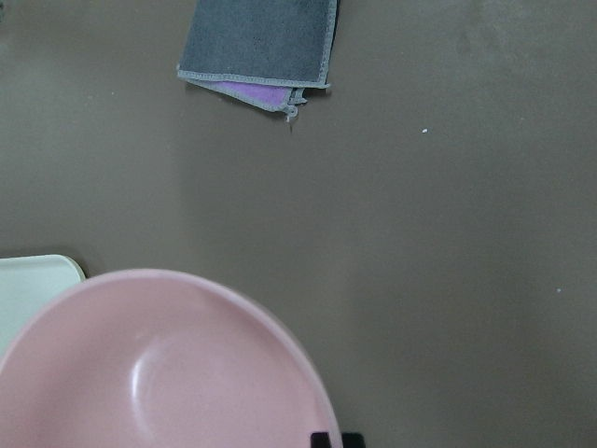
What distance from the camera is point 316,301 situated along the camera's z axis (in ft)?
1.09

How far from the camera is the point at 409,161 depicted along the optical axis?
311 mm

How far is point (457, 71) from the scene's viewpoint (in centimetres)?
29.9

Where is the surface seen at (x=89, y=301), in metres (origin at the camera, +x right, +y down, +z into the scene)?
(-0.091, 0.034, 0.186)

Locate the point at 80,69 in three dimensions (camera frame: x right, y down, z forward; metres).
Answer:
(-0.216, -0.151, 0.424)

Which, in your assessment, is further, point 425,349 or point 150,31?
point 150,31

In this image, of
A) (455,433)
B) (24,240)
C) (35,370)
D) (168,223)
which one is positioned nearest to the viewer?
(35,370)

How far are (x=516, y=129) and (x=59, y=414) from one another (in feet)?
1.00

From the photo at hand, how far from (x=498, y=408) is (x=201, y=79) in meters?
0.33

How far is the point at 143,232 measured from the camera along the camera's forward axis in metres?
0.40

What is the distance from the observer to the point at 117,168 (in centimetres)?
40.7

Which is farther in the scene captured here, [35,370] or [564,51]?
[564,51]

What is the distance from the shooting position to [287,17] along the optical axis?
33.9 centimetres

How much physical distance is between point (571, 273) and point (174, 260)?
0.994 ft

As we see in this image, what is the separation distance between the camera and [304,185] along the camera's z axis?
33.9 centimetres

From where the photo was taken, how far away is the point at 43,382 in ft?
0.62

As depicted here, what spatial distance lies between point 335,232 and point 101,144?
248 mm

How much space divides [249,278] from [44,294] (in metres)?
0.23

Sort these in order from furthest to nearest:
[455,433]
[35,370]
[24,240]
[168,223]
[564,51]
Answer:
[24,240], [168,223], [455,433], [564,51], [35,370]

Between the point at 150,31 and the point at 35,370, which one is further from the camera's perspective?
the point at 150,31

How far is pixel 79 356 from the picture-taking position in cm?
19.3

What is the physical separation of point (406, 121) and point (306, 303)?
0.16 m

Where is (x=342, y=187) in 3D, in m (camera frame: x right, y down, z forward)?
(0.033, -0.027, 0.328)
